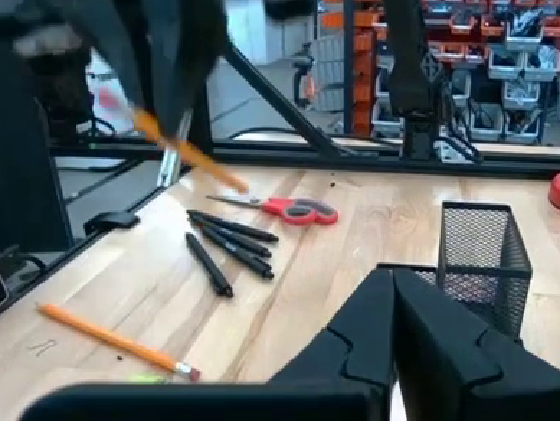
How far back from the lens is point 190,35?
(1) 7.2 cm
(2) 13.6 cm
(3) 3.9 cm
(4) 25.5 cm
(4)

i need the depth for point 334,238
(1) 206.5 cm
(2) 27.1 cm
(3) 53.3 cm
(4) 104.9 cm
(3)

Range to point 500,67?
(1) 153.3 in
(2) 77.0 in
(2)

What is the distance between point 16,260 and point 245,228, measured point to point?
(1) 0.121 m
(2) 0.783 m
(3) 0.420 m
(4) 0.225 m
(4)

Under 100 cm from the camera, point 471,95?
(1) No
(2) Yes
(1)

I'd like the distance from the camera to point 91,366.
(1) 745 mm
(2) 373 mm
(2)

